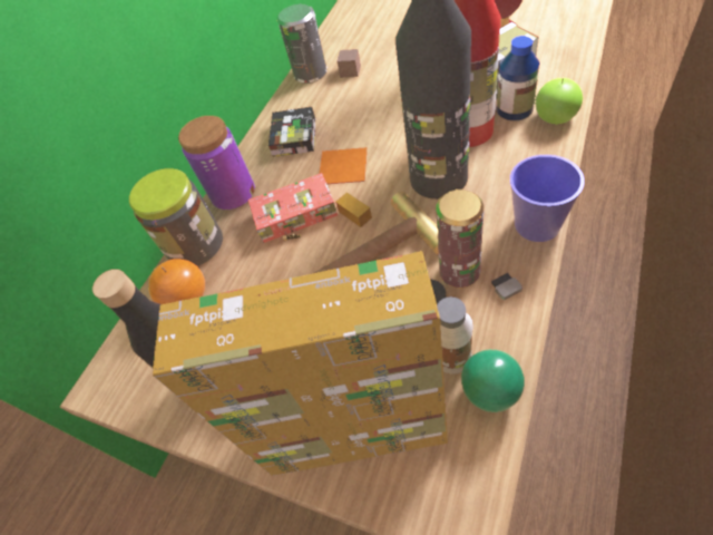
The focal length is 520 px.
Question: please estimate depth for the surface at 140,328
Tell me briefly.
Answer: The camera is 497 mm from the surface at 140,328.

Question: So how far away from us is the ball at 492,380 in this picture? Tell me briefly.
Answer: Roughly 526 mm from the viewpoint.

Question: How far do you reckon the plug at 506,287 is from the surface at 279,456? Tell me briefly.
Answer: I get 339 mm.

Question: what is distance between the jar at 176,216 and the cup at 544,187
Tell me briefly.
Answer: The distance is about 490 mm.

